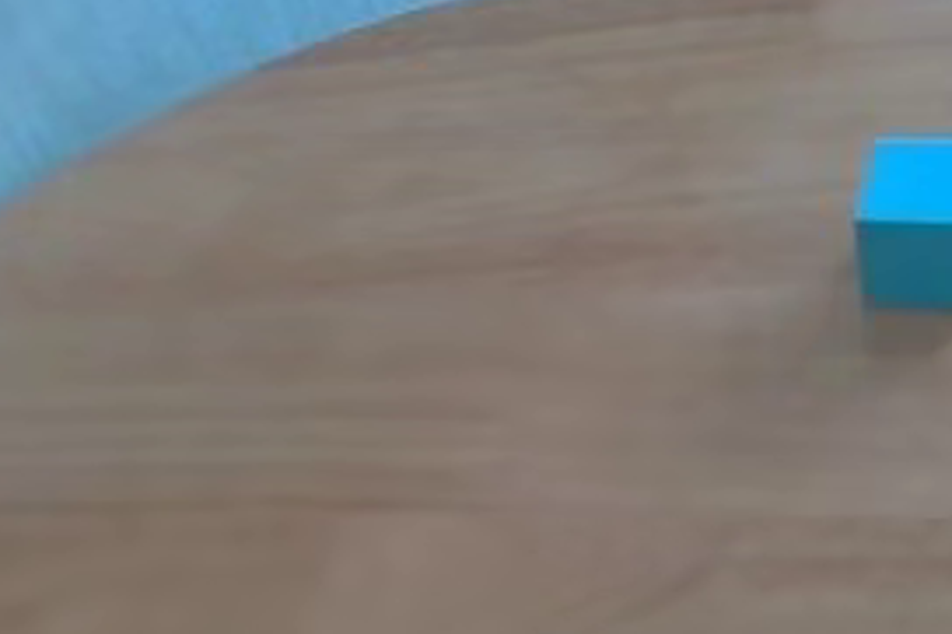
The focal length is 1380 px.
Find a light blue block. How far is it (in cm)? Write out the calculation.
Location: (932, 183)
Endpoints: (925, 138), (925, 306)
Size in the image = 306 - 138 = 168 px
True size: about 4.2 cm
Depth = focal length * true size / size in the image = 1380 * 4.2 / 168 = 34.5 cm
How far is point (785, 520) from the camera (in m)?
0.32
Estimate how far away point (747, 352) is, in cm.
35.8
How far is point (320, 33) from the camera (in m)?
0.58
